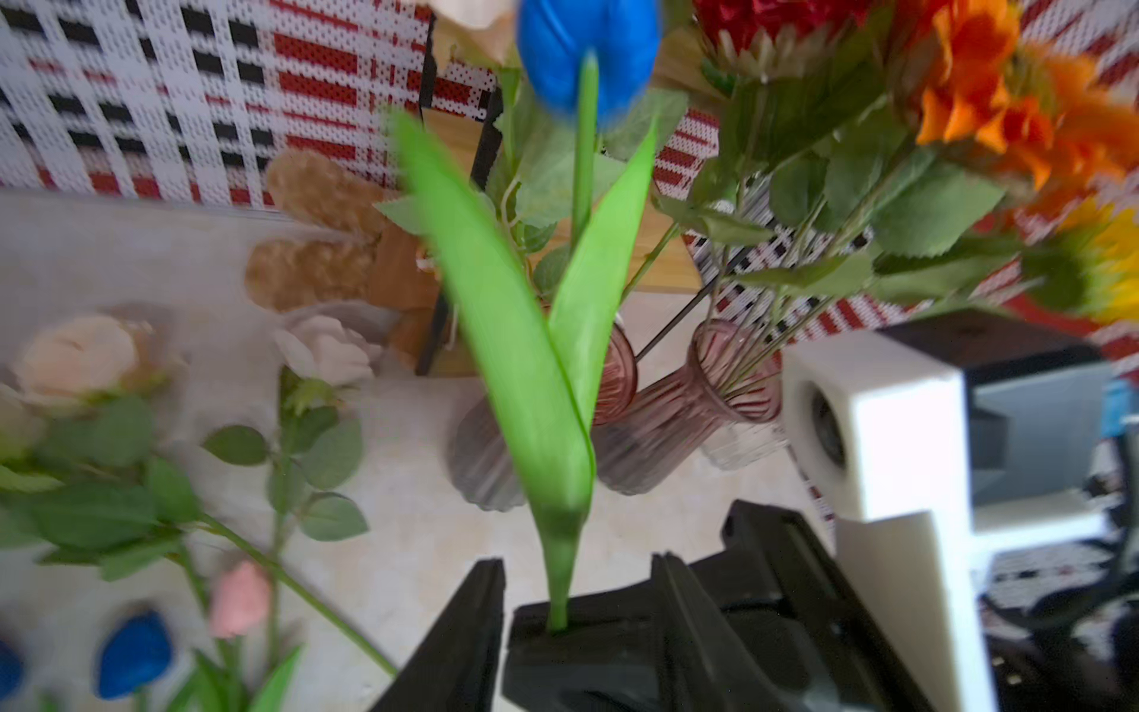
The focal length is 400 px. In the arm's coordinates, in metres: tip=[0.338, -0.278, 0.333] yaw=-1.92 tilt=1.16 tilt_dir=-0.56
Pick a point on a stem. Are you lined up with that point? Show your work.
Stem: pixel (219, 527)
Spot straight below the gripper: (551, 587)
Gap right in the picture ≈ -0.156 m
Gap up in the picture ≈ 0.068 m
Picture right, in the arm's axes = (cos(yaw), sin(yaw)) = (cos(-1.92), sin(-1.92)) = (-0.342, -0.940)
Picture up, in the arm's axes = (-sin(yaw), cos(yaw)) = (0.940, -0.342)
Move = gap right × picture right + gap up × picture up = -0.156 × (-0.342, -0.940) + 0.068 × (0.940, -0.342) = (0.117, 0.123) m
Goal = tip + move = (0.338, -0.278) + (0.117, 0.123) = (0.455, -0.155) m
Length of the move = √(0.117² + 0.123²) = 0.170 m
Lined up (within 0.02 m)? 0.170 ≥ 0.02, so no
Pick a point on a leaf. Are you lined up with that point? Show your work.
Leaf: pixel (334, 517)
Spot straight below the gripper: (551, 587)
Gap right in the picture ≈ -0.082 m
Gap up in the picture ≈ 0.085 m
Picture right, in the arm's axes = (cos(yaw), sin(yaw)) = (cos(-1.92), sin(-1.92)) = (-0.342, -0.940)
Picture up, in the arm's axes = (-sin(yaw), cos(yaw)) = (0.940, -0.342)
Move = gap right × picture right + gap up × picture up = -0.082 × (-0.342, -0.940) + 0.085 × (0.940, -0.342) = (0.108, 0.048) m
Goal = tip + move = (0.338, -0.278) + (0.108, 0.048) = (0.446, -0.230) m
Length of the move = √(0.108² + 0.048²) = 0.118 m
Lined up (within 0.02 m)? 0.118 ≥ 0.02, so no
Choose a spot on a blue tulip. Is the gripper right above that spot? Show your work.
Blue tulip: pixel (136, 656)
Spot straight below the gripper: (551, 587)
Gap right in the picture ≈ -0.164 m
Gap up in the picture ≈ -0.009 m
Picture right, in the arm's axes = (cos(yaw), sin(yaw)) = (cos(-1.92), sin(-1.92)) = (-0.342, -0.940)
Picture up, in the arm's axes = (-sin(yaw), cos(yaw)) = (0.940, -0.342)
Move = gap right × picture right + gap up × picture up = -0.164 × (-0.342, -0.940) + (-0.009) × (0.940, -0.342) = (0.048, 0.157) m
Goal = tip + move = (0.338, -0.278) + (0.048, 0.157) = (0.386, -0.121) m
Length of the move = √(0.048² + 0.157²) = 0.164 m
Lined up (within 0.02 m)? 0.164 ≥ 0.02, so no
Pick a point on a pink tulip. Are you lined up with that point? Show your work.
Pink tulip: pixel (239, 609)
Spot straight below the gripper: (551, 587)
Gap right in the picture ≈ -0.120 m
Gap up in the picture ≈ 0.016 m (as if seen from straight overhead; perspective puts the point's pixel below the landing spot)
Picture right, in the arm's axes = (cos(yaw), sin(yaw)) = (cos(-1.92), sin(-1.92)) = (-0.342, -0.940)
Picture up, in the arm's axes = (-sin(yaw), cos(yaw)) = (0.940, -0.342)
Move = gap right × picture right + gap up × picture up = -0.120 × (-0.342, -0.940) + 0.016 × (0.940, -0.342) = (0.056, 0.107) m
Goal = tip + move = (0.338, -0.278) + (0.056, 0.107) = (0.394, -0.171) m
Length of the move = √(0.056² + 0.107²) = 0.121 m
Lined up (within 0.02 m)? 0.121 ≥ 0.02, so no
